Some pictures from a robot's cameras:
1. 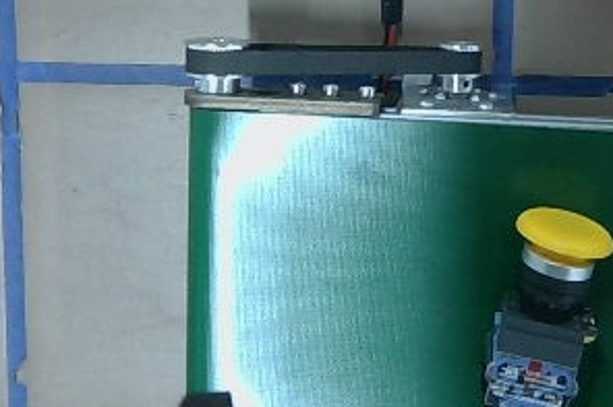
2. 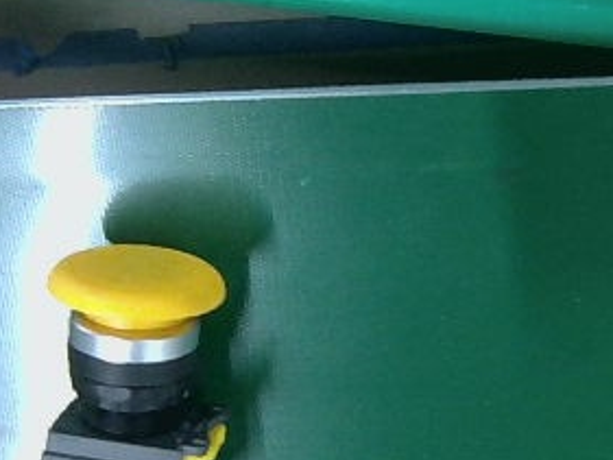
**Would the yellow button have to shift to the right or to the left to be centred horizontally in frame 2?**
right

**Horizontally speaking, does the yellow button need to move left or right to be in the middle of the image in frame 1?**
left

